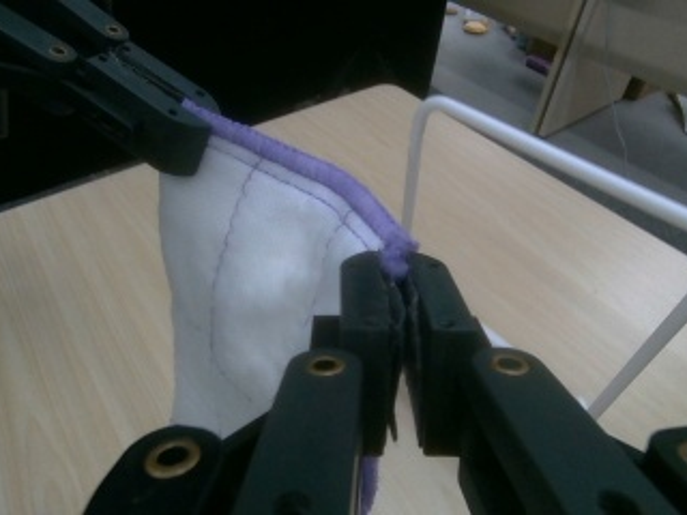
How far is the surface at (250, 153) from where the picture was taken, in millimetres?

Approximately 148 millimetres.

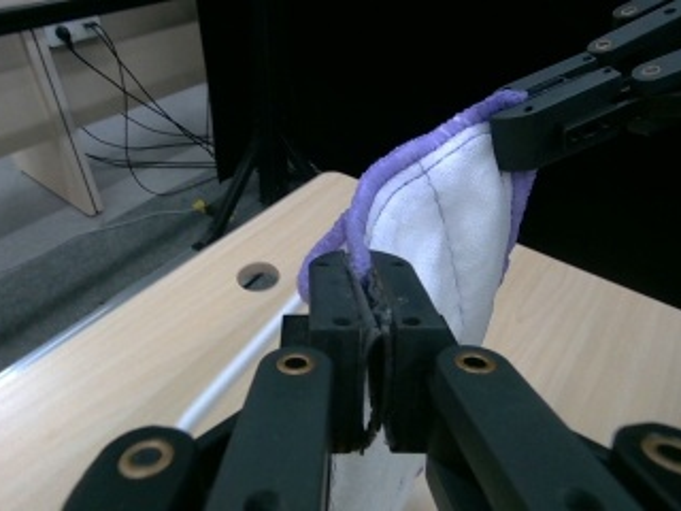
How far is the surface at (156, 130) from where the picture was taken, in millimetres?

Approximately 2147 millimetres.

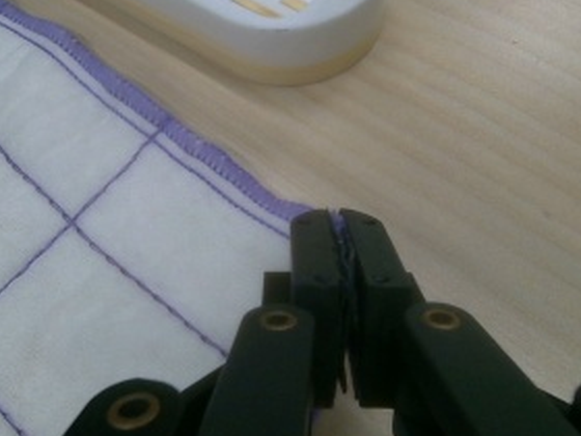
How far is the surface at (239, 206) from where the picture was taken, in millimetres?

Approximately 139 millimetres.

